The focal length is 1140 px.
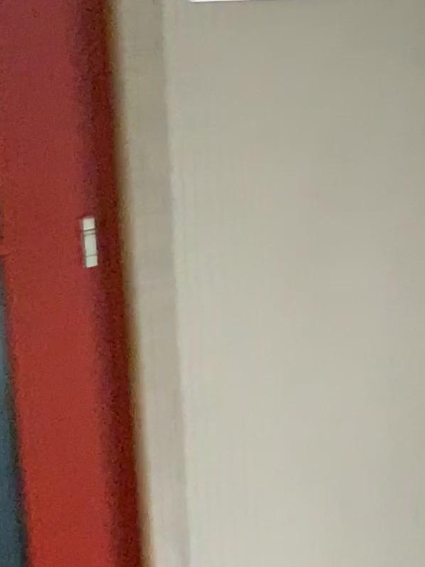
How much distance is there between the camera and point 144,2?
6.10 ft

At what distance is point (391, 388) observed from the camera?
2085 millimetres

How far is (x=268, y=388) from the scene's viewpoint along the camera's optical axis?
80.9 inches

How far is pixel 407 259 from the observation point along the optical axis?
2037 mm

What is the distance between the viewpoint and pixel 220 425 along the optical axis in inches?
81.1

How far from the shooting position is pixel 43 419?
6.77 feet

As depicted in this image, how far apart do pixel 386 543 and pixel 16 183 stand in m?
0.96

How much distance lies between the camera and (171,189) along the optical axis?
1.95 meters

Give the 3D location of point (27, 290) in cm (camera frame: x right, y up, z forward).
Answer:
(-33, -1, 201)

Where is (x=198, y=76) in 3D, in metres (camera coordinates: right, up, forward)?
(-0.02, 0.34, 1.92)

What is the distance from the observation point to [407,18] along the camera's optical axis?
195 centimetres

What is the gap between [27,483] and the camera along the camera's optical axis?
2082mm

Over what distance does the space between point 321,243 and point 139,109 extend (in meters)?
0.40

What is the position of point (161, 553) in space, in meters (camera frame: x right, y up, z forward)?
(-0.09, -0.50, 2.07)
